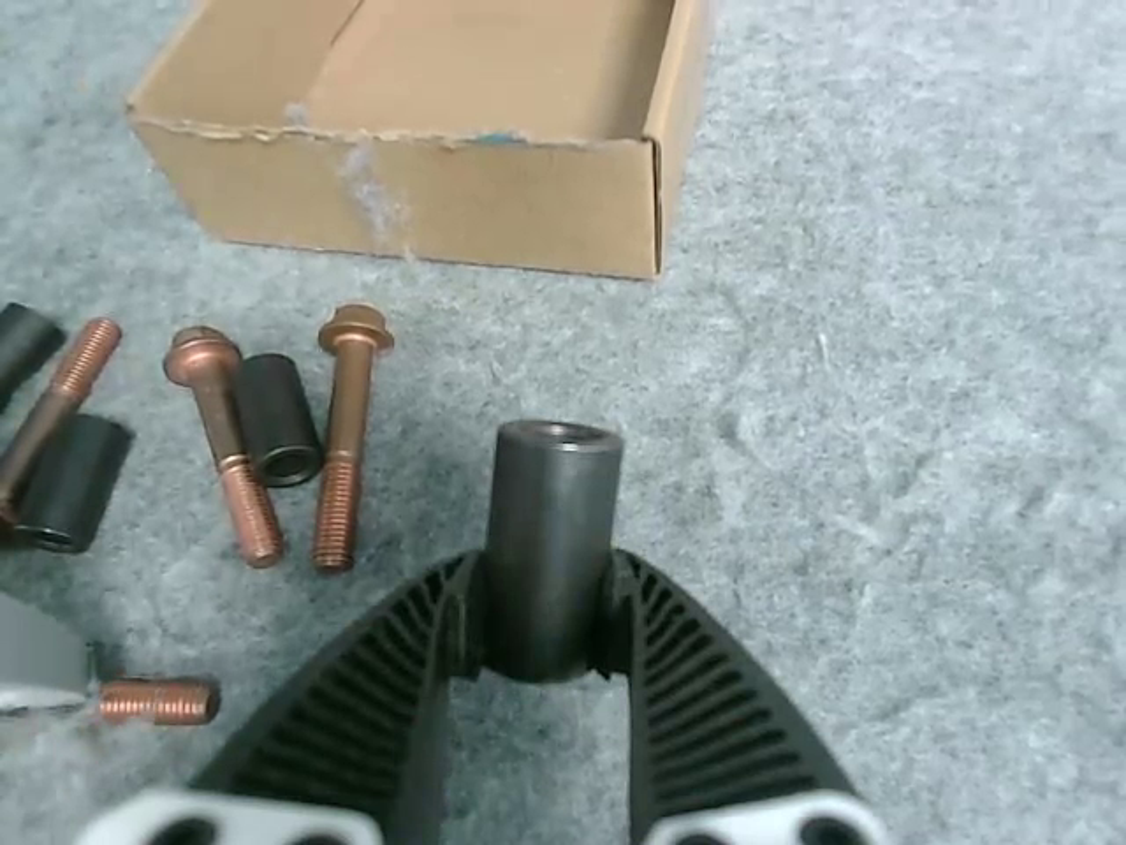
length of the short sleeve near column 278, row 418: 3.8 cm
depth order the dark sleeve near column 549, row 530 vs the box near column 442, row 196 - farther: the box
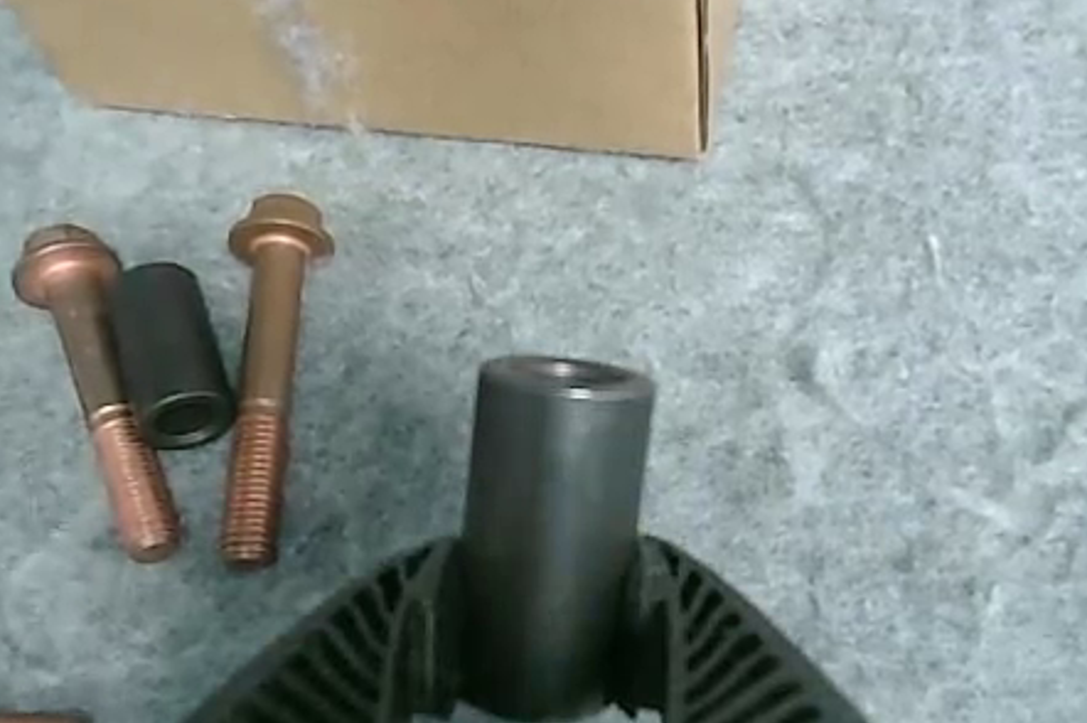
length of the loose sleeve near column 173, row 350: 3.8 cm
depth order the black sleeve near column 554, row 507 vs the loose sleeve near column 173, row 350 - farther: the loose sleeve
